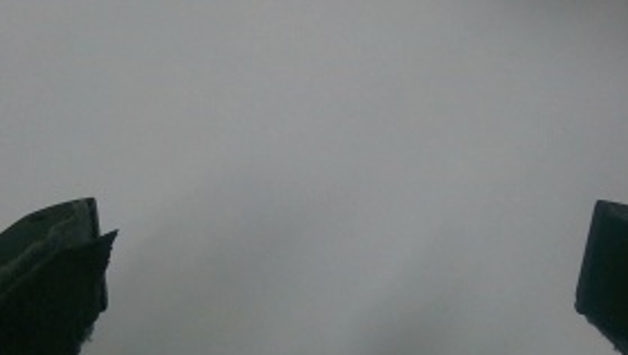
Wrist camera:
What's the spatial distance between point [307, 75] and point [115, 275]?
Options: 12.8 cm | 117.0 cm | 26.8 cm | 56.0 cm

12.8 cm

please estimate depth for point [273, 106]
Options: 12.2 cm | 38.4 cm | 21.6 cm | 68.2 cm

21.6 cm

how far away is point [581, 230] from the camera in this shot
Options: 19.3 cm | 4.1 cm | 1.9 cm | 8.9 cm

19.3 cm

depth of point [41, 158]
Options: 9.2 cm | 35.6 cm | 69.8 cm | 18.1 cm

18.1 cm

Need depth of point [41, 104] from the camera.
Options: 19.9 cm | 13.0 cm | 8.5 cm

19.9 cm

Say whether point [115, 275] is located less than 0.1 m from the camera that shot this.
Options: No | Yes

No

